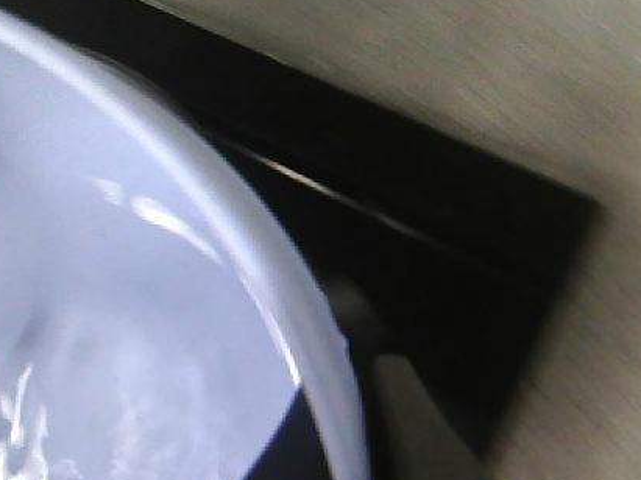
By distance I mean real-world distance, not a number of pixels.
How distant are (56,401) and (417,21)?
296 millimetres

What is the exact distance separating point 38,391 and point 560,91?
28.8 centimetres

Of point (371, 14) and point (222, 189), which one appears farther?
point (371, 14)

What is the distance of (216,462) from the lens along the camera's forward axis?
153 mm

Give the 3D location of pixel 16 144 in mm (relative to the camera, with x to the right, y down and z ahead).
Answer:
(-58, -18, 148)

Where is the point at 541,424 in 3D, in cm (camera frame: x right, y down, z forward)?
(9.4, 7.9, 32.5)

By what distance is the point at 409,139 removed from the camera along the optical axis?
1.224 ft

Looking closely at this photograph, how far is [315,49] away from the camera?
0.41 m

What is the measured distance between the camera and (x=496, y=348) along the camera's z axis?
0.34 metres

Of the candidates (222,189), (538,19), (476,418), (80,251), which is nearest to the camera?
(222,189)

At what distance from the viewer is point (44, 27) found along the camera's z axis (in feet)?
1.47

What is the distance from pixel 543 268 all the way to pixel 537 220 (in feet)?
0.07

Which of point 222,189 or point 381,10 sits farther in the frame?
point 381,10

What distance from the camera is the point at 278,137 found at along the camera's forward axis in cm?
39.0

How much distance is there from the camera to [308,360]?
0.11 m

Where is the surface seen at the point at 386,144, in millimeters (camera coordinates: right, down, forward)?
(32, -48, 375)

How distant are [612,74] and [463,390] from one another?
0.17 meters

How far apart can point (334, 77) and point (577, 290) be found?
0.539ft

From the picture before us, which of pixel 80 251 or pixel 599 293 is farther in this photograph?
pixel 599 293

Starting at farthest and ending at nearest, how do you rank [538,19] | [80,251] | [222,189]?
[538,19], [80,251], [222,189]

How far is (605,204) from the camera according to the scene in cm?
34.5

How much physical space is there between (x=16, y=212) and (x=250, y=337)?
0.174ft

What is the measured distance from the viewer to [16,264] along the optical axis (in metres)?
0.16
